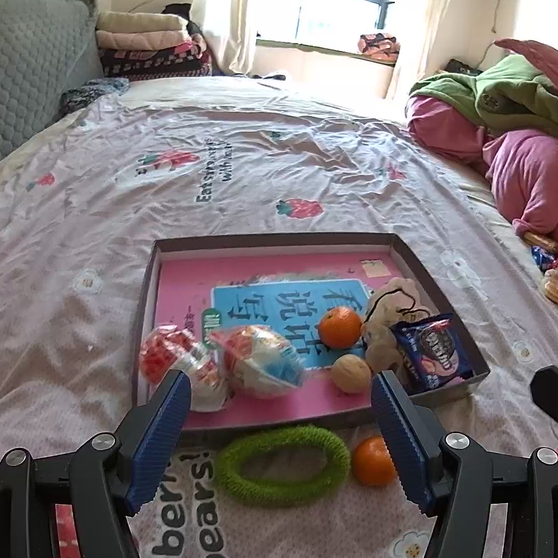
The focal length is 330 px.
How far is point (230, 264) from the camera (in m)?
0.375
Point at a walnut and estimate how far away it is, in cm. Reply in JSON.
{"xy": [351, 373], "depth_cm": 24.9}
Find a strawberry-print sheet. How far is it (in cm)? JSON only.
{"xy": [235, 159], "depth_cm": 58.2}
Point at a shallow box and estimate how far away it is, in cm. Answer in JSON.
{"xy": [279, 242], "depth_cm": 38.9}
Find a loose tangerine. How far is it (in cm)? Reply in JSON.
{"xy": [373, 461], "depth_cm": 20.1}
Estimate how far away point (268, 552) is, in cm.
16.6
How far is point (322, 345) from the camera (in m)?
0.302
